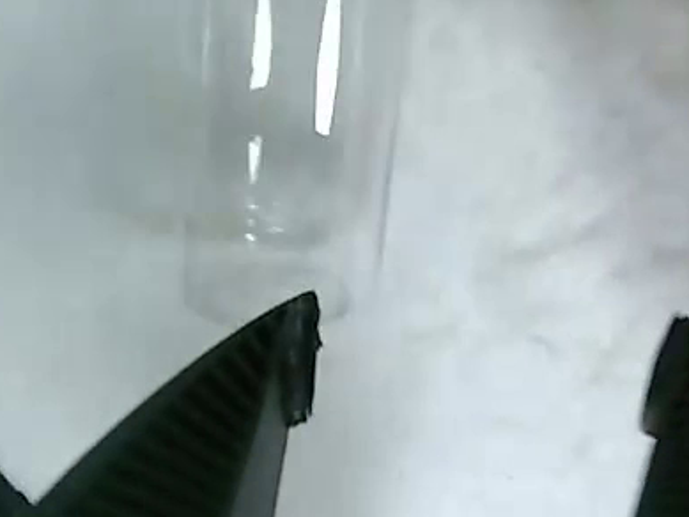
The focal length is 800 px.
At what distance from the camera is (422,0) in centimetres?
16.6

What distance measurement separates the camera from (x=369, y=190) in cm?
18.1

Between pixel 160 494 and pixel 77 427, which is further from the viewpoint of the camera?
pixel 77 427

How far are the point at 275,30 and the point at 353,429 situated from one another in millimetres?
99

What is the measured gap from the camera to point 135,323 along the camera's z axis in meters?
0.20

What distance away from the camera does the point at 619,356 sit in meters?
0.19

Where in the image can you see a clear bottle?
[293, 48]

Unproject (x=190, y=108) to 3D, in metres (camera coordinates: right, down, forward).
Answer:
(-0.034, -0.033, 0.177)

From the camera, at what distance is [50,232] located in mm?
189

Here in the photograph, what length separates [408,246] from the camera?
7.32 inches

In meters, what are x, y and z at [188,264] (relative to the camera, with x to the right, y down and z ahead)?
(-0.036, 0.001, 0.190)

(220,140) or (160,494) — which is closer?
(160,494)

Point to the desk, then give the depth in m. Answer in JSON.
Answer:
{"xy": [549, 170], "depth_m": 0.178}

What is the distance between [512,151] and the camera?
0.580ft

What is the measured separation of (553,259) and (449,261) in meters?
0.03

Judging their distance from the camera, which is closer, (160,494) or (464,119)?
(160,494)

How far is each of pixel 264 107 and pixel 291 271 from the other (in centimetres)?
3.9

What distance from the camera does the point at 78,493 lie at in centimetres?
9.2

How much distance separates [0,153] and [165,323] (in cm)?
5.3
